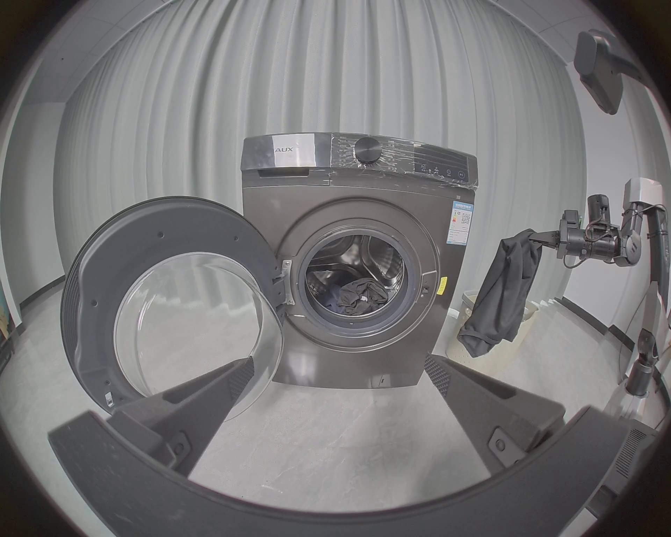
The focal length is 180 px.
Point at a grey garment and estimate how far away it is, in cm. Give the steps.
Pixel: (362, 295)
Opposite edges: (337, 304), (384, 288)
Span in the image = √((384 − 337)² + (304 − 288)²) = 50 px
Actual span ≈ 19.0 cm
Depth = focal length × actual span / span in the image = 180 × 19.0 / 50 = 68.4 cm
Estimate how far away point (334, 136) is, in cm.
35.1
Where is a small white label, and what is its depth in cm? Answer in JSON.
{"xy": [462, 211], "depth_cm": 39.6}
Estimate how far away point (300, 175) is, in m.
0.381
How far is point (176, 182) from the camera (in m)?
0.792
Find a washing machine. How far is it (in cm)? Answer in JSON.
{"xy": [203, 267], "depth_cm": 26.0}
